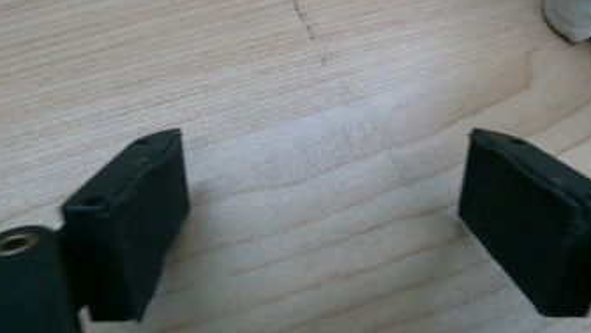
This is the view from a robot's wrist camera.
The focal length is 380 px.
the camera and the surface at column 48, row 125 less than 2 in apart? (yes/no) no
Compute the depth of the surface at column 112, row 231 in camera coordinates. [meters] 0.063 m
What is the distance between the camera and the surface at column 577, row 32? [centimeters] 13.3 cm
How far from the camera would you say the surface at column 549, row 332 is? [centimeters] 9.5 cm
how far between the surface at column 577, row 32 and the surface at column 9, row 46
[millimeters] 193 mm
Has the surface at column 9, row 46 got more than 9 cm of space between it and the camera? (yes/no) yes
